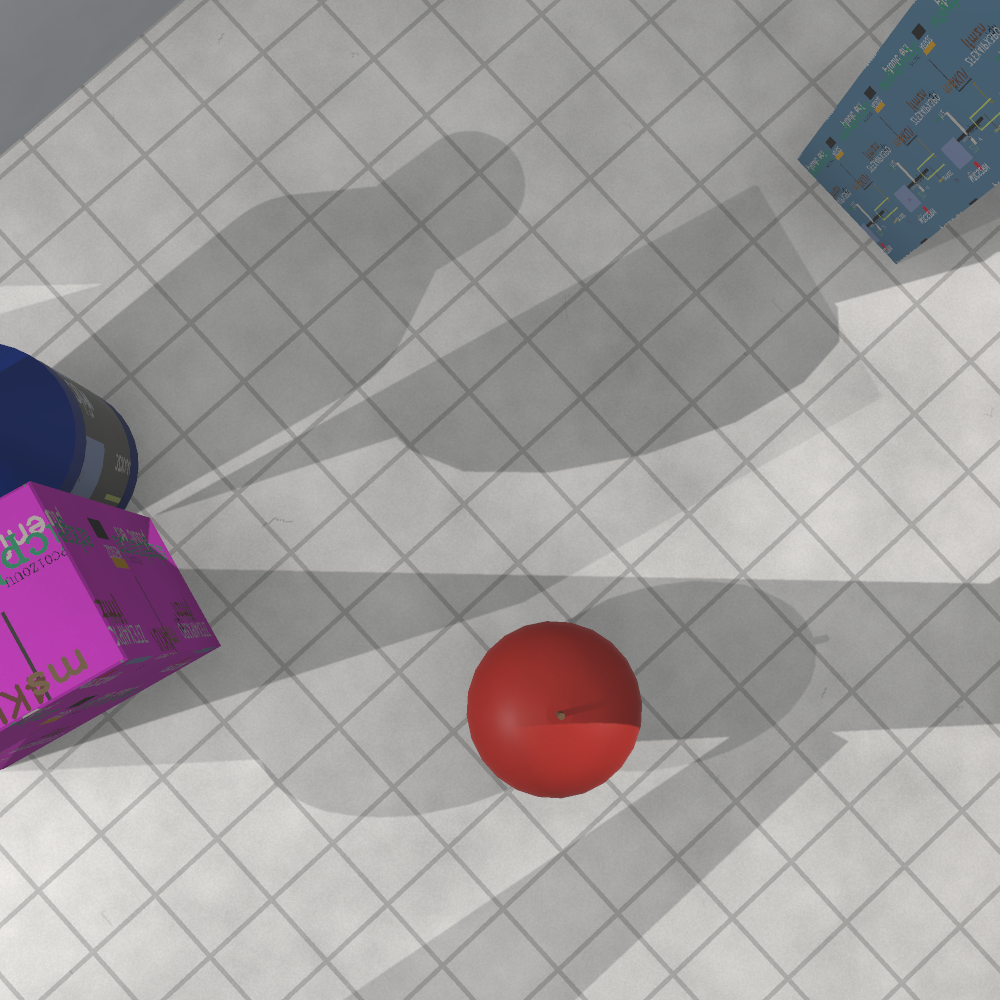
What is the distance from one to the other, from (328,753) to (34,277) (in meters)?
0.231

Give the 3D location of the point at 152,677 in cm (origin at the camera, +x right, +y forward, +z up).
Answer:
(-13.2, 54.8, -6.7)

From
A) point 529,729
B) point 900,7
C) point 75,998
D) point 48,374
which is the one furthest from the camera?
point 900,7

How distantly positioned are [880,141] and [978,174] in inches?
2.00

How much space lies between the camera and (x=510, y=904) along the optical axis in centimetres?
58.5

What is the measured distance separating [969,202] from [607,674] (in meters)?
0.216

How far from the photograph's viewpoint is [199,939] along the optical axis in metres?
0.580

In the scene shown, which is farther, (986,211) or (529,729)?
(986,211)

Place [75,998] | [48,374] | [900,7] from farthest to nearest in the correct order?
[900,7] → [75,998] → [48,374]

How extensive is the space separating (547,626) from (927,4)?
254 mm

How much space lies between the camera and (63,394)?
0.497m

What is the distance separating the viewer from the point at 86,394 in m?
0.541

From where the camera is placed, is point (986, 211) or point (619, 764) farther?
point (986, 211)

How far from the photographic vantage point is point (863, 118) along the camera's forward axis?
0.537 meters

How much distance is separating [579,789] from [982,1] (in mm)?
304

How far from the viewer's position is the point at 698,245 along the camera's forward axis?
0.608 metres

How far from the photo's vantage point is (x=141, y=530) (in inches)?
21.96

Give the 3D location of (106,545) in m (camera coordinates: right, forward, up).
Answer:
(-0.131, 0.481, -0.015)

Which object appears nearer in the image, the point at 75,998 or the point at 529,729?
the point at 529,729

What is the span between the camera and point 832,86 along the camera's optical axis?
0.615 metres

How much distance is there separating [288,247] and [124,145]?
0.266ft

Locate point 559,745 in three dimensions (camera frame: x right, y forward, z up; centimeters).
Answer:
(2.2, 53.0, -9.0)

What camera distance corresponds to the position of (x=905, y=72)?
48.9 centimetres
